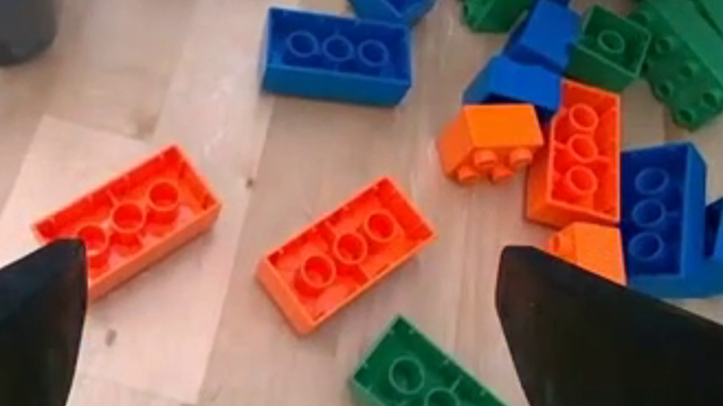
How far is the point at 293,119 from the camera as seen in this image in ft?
1.049

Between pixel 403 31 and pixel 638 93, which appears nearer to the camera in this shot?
pixel 403 31

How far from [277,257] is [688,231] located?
167 millimetres

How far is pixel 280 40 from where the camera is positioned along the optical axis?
31.5cm

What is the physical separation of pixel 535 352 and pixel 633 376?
20mm

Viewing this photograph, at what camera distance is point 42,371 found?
8.0cm

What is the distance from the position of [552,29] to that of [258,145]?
144 mm

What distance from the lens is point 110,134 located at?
292mm

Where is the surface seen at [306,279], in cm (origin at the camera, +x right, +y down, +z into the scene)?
(-2.1, 2.8, 27.0)

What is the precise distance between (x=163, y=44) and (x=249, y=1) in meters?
0.050

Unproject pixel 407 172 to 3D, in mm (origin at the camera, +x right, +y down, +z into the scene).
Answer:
(19, -14, 326)

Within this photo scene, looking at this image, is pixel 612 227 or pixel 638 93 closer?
pixel 612 227

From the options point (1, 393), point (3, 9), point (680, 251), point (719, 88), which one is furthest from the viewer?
point (719, 88)

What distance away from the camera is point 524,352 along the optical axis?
10.7cm

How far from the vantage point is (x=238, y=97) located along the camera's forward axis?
0.316 m

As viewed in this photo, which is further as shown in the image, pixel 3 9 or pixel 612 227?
pixel 612 227

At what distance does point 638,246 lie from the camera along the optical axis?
0.320 meters

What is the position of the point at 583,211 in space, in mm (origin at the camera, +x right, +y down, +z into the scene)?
(90, 3, 317)

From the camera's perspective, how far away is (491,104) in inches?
12.76

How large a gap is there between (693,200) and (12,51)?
0.292 m

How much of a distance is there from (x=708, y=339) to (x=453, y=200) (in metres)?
0.246

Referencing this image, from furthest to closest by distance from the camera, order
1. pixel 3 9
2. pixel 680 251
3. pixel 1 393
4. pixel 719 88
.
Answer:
pixel 719 88 > pixel 680 251 > pixel 3 9 > pixel 1 393

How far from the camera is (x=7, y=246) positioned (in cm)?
26.2
